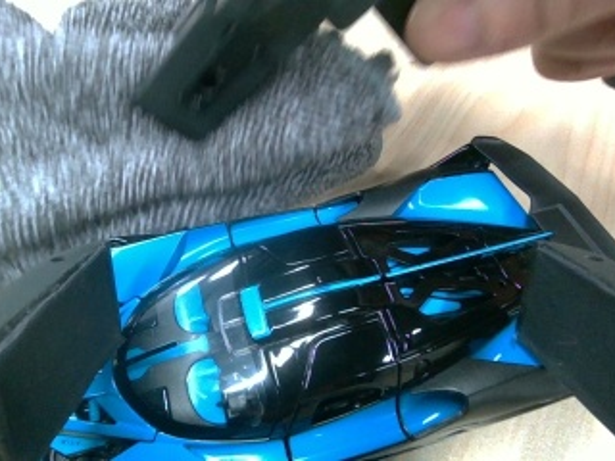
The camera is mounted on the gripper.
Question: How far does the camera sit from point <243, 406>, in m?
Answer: about 0.08 metres

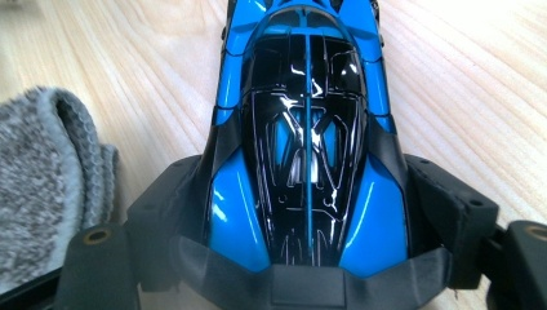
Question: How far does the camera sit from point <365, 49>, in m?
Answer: about 0.09 metres

